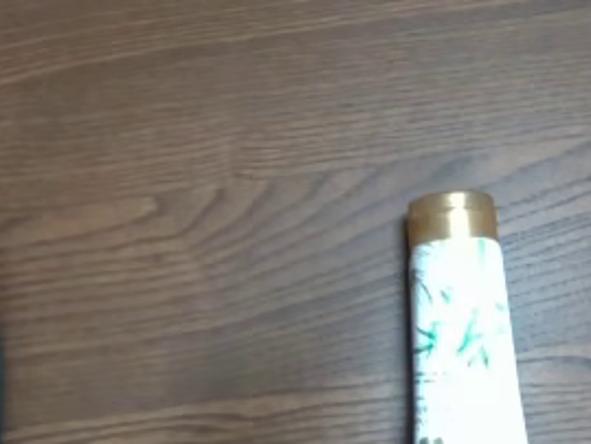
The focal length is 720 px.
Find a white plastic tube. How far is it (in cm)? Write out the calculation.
Pixel: (469, 418)
Edge pixels: (415, 401), (519, 395)
Apparent size = sqrt((519 - 415)**2 + (401 - 395)**2) = 104 px
Actual size ~ 5.3 cm
Distance from the camera = focal length * actual size / apparent size = 720 * 5.3 / 104 = 36.7 cm
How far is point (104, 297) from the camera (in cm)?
40.3
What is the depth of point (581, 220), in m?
0.415
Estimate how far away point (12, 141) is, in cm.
41.3
